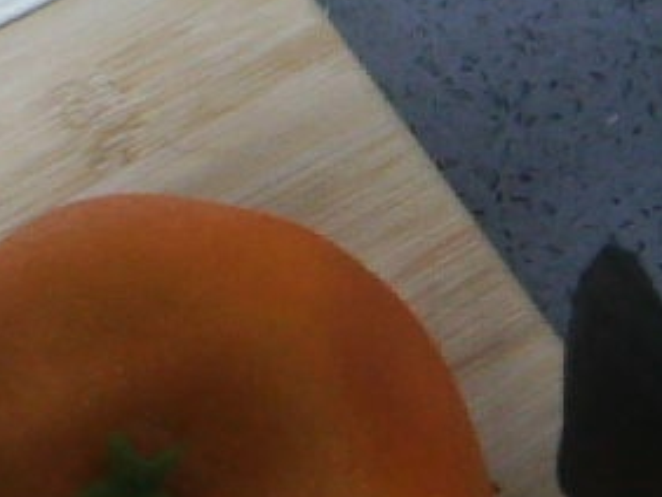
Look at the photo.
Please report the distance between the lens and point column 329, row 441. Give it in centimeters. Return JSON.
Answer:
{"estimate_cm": 11.5}
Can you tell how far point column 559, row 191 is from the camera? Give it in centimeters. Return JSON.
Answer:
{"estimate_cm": 20.4}
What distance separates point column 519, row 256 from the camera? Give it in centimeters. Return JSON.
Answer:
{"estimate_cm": 20.0}
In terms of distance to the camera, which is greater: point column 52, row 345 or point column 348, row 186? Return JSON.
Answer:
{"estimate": "point column 348, row 186"}
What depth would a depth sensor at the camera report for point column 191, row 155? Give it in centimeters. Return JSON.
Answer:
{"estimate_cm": 19.1}
